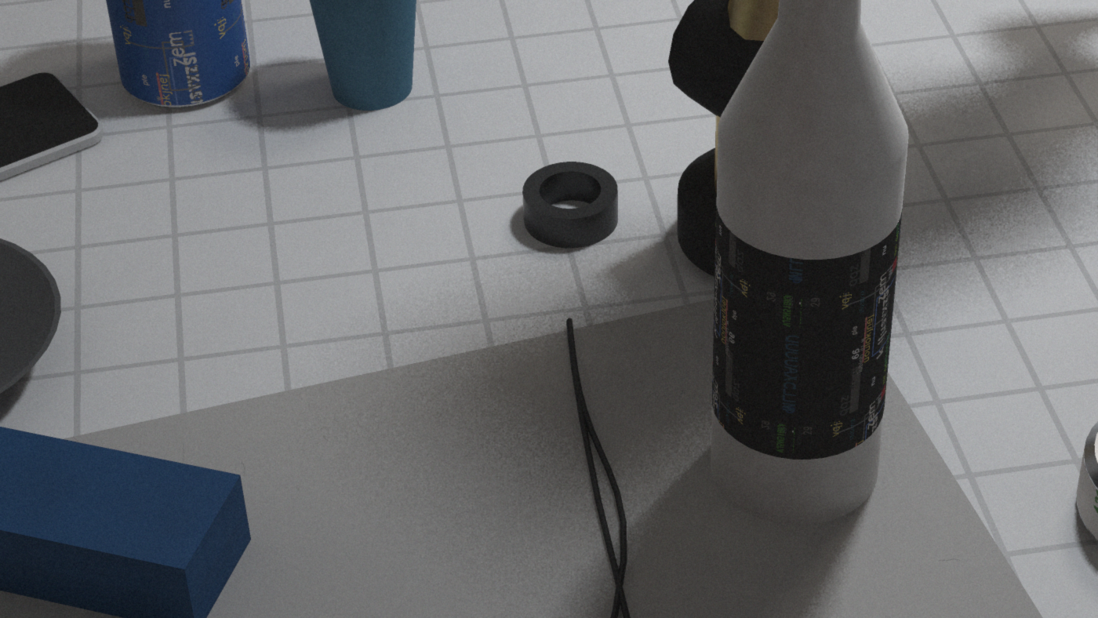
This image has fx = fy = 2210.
> Which of these is closer to the viewer: point (354,256) or point (814,281)?
Looking at point (354,256) and point (814,281), what sits nearer the lens is point (814,281).
> I need to know if point (120,447) is closer than 200 cm to the camera.
Yep
> Check whether point (699,48) lies at a greater depth than point (816,278).
Yep
